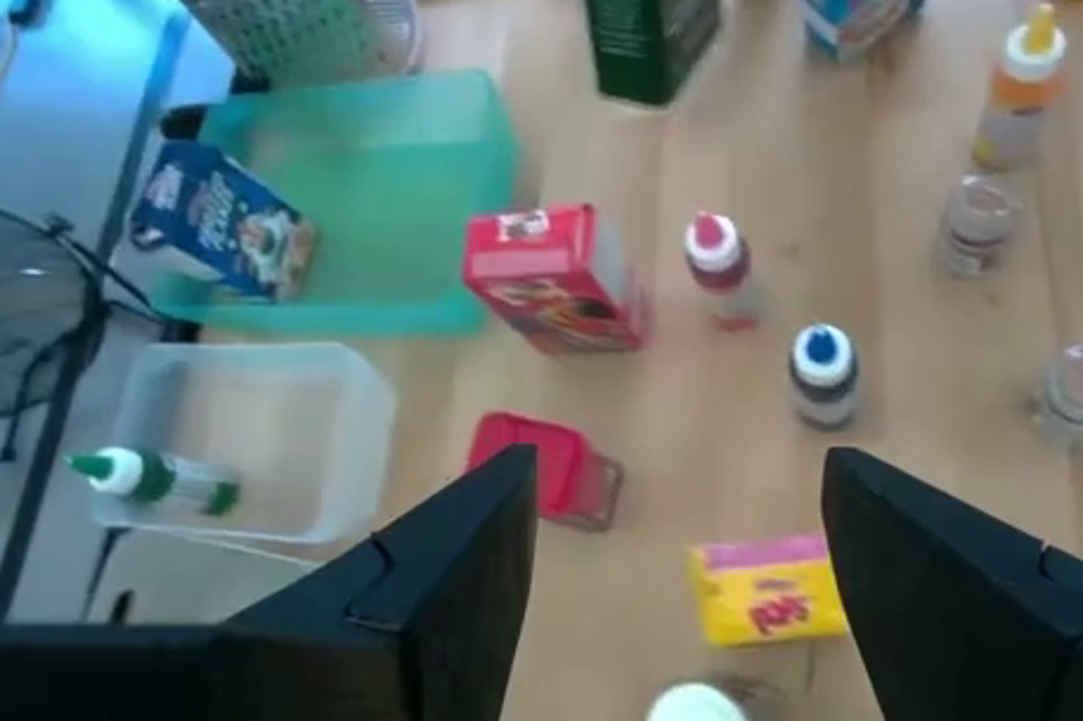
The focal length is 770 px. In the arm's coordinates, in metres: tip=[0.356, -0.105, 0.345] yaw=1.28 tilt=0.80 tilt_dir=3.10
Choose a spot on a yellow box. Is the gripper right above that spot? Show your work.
Yellow box: pixel (764, 599)
Where the gripper would land: (778, 612)
Error right in the image ≈ -0.005 m
Error up in the image ≈ 0.006 m
Image right, in the arm's axes = (cos(yaw), sin(yaw)) = (cos(1.28), sin(1.28)) = (0.287, 0.958)
Image up, in the arm's axes = (-sin(yaw), cos(yaw)) = (-0.958, 0.287)
Move = error right · image right + error up · image up = -0.005 · (0.287, 0.958) + 0.006 · (-0.958, 0.287) = (-0.007, -0.003) m
New position = tip + move = (0.356, -0.105) + (-0.007, -0.003) = (0.349, -0.108) m
Length of the move = √((-0.007)² + (-0.003)²) = 0.008 m
Lined up (within 0.02 m)? 0.008 < 0.02, so yes
